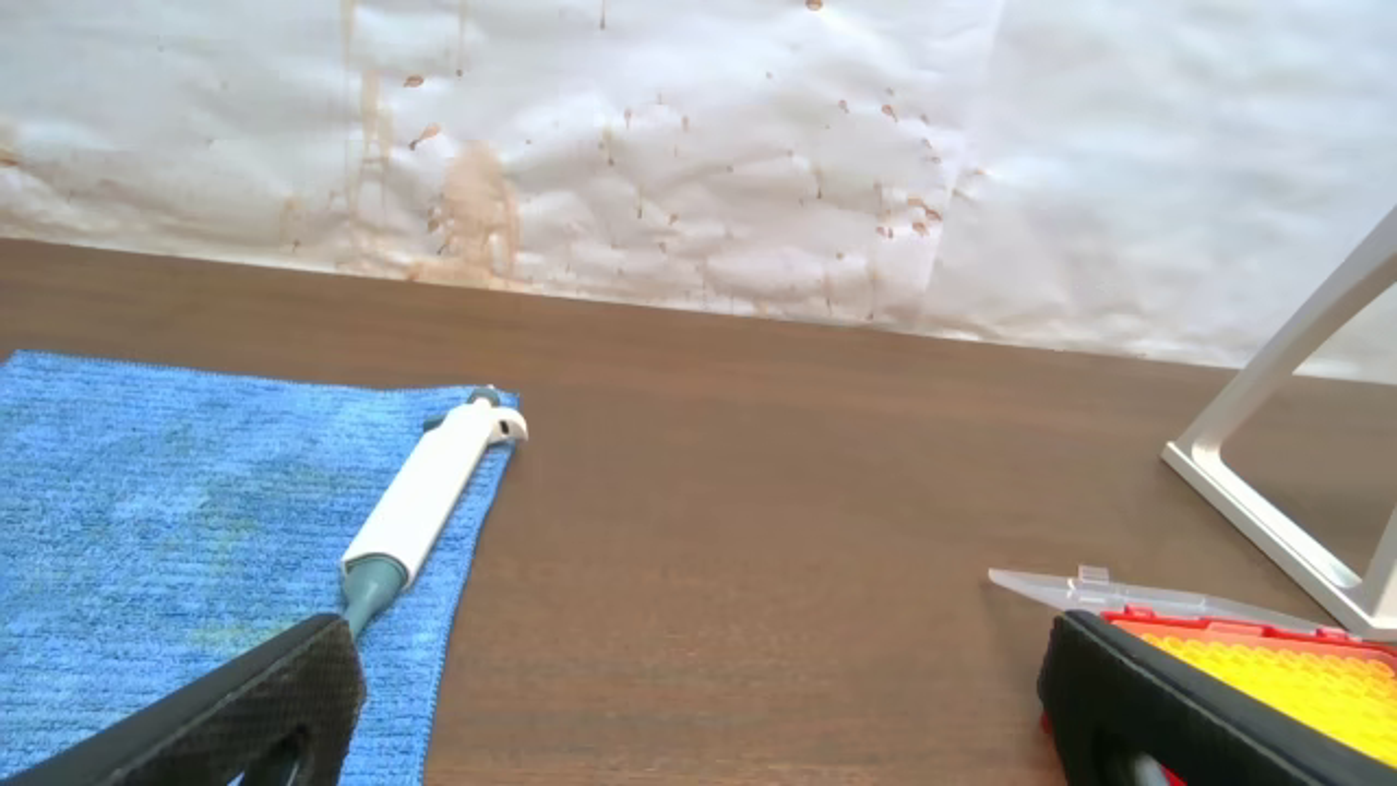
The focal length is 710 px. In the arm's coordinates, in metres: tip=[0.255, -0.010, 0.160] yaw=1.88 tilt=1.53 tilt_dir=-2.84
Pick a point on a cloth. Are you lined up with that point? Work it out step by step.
Cloth: at (197, 481)
Going straight down, the gripper lands: below the image
Offset right in the image ≈ -0.233 m
Offset up in the image ≈ 0.201 m
Image right, in the arm's axes = (cos(yaw), sin(yaw)) = (cos(1.88), sin(1.88)) = (-0.304, 0.953)
Image up, in the arm's axes = (-sin(yaw), cos(yaw)) = (-0.953, -0.304)
Move = offset right * image right + offset up * image up = -0.233 * (-0.304, 0.953) + 0.201 * (-0.953, -0.304) = (-0.121, -0.283) m
Goal = tip + move = (0.255, -0.010) + (-0.121, -0.283) = (0.134, -0.293) m
Length of the move = sqrt((-0.121)^2 + (-0.283)^2) = 0.308 m
Lined up (within 0.02 m)? 0.308 >= 0.02, so no
